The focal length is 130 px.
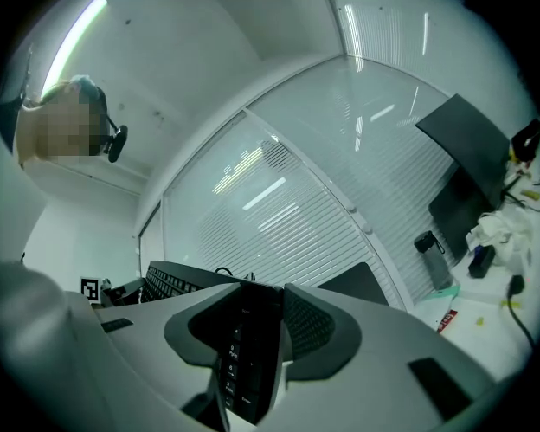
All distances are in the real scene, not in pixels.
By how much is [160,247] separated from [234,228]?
1.108m

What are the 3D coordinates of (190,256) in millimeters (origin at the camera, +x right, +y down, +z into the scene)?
(-517, 265, 754)

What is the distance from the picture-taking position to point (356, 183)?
45.4 cm

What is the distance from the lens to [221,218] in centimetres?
71.7

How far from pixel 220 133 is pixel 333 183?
1071 millimetres

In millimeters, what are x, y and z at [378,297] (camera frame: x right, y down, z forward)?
(337, 247, 297)

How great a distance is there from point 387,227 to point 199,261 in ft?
3.039

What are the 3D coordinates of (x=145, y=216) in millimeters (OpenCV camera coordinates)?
(-1631, -10, 1328)

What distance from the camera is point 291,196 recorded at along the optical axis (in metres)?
0.565

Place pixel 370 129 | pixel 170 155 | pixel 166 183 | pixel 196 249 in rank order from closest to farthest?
pixel 370 129
pixel 196 249
pixel 166 183
pixel 170 155

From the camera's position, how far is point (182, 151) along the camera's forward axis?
127.4 centimetres

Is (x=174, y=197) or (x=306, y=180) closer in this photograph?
(x=306, y=180)

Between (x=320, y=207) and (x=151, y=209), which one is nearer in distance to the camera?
(x=320, y=207)

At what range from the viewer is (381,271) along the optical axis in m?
0.335

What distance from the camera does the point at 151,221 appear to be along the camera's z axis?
4.469 feet

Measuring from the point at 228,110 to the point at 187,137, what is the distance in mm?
679

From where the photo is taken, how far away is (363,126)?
1.620 feet

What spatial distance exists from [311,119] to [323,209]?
534 millimetres

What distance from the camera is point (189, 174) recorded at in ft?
3.557

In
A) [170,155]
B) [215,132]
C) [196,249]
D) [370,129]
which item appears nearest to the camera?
[370,129]

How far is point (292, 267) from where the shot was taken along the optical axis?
0.475 meters

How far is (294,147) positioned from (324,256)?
52.5cm

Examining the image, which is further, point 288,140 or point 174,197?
point 174,197
